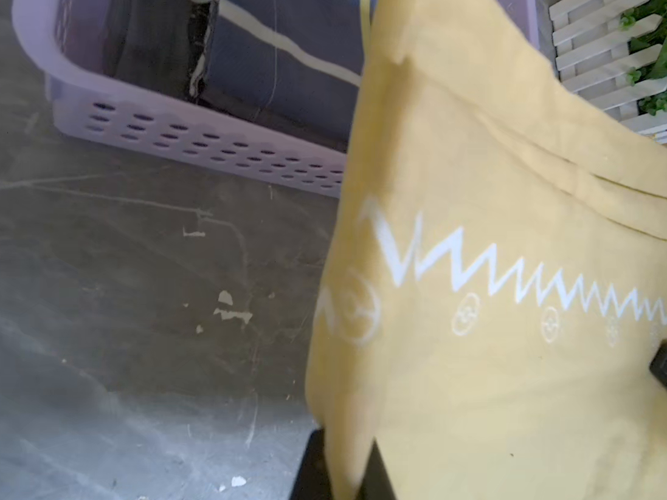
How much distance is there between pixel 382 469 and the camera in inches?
3.06

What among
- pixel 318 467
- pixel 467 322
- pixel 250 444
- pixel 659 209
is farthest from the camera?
pixel 250 444

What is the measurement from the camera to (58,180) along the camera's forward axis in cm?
19.5

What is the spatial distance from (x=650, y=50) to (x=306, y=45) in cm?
47.8

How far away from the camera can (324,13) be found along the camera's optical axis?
9.43 inches

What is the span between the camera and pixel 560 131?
5.67 inches

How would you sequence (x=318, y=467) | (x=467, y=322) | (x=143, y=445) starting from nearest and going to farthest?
(x=318, y=467) < (x=467, y=322) < (x=143, y=445)

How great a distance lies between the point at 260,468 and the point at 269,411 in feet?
0.10

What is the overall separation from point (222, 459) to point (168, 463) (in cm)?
2.9

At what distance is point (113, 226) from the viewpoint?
8.17 inches

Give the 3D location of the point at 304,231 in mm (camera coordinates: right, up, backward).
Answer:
(-20, 13, -278)

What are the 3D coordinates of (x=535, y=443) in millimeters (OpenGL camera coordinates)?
(84, -75, -175)

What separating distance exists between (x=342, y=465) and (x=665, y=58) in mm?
576

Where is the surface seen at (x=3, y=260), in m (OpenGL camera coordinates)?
(-0.145, -0.004, -0.180)

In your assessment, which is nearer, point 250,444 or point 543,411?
point 543,411

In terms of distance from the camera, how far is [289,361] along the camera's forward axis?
0.26 meters

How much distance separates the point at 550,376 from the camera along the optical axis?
171mm

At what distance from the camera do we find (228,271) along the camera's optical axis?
0.24 m

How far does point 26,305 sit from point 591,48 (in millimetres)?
647

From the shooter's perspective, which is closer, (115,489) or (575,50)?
(115,489)

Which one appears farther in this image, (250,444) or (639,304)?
(250,444)

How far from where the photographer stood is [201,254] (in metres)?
0.23

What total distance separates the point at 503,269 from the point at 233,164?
155 mm
